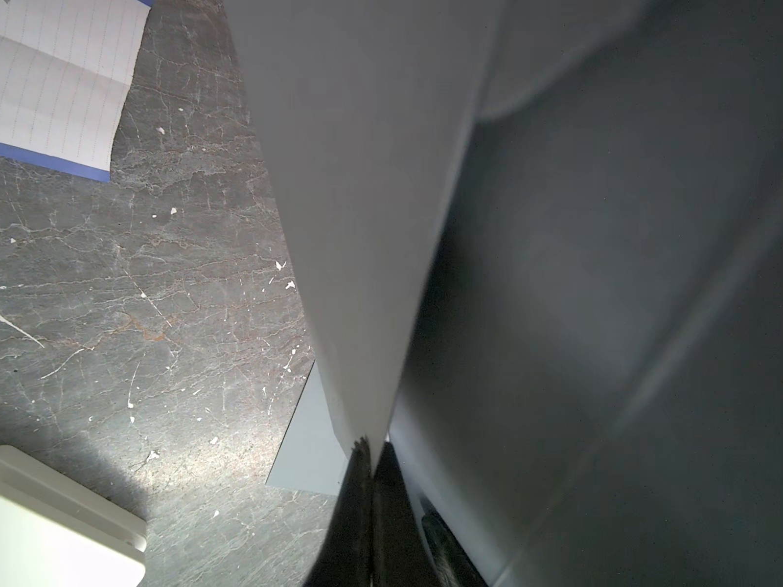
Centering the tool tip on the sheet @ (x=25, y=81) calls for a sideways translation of 270 mm to the left.
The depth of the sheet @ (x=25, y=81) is 255 mm.
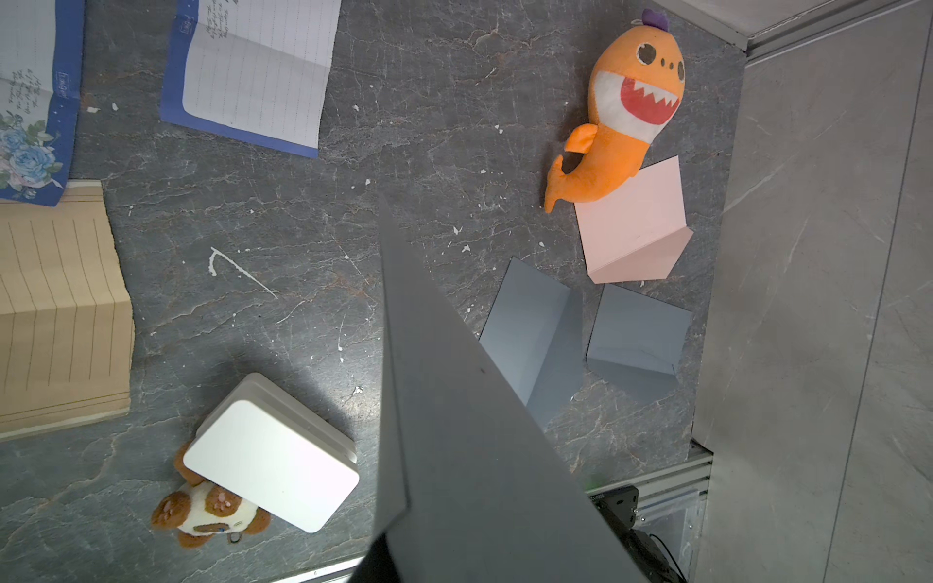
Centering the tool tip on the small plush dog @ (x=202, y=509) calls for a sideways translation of 230 mm to the left.
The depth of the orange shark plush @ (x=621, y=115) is 387 mm.
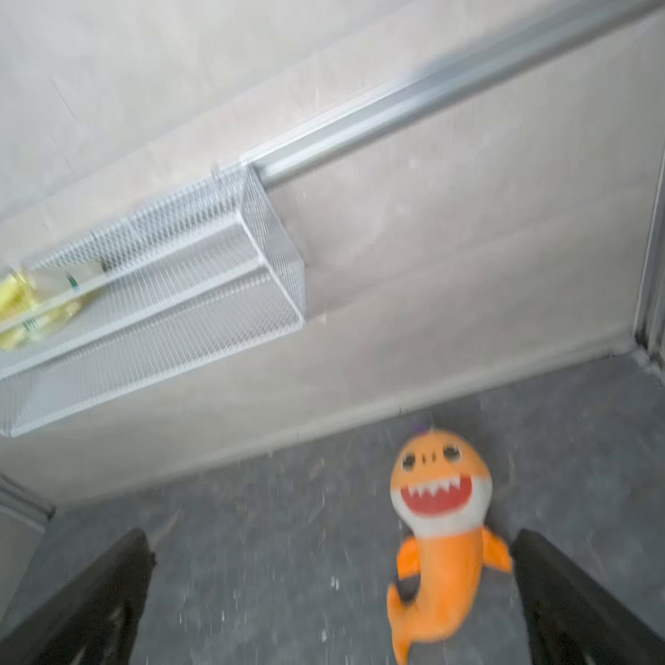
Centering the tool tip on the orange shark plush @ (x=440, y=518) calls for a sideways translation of 111 mm to the right.
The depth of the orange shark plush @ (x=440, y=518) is 414 mm.
